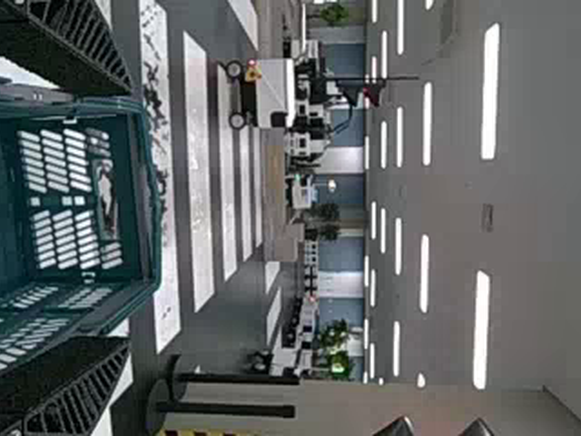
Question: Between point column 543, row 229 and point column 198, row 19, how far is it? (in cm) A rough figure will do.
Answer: 325 centimeters

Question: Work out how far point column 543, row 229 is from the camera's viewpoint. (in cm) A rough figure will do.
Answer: 296 centimeters

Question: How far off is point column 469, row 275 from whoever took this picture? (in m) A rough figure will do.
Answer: 4.51 meters

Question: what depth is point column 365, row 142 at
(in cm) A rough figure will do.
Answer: 1349 centimeters

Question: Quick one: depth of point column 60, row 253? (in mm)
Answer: 438 millimeters

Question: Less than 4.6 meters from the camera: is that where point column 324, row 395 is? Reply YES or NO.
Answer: YES

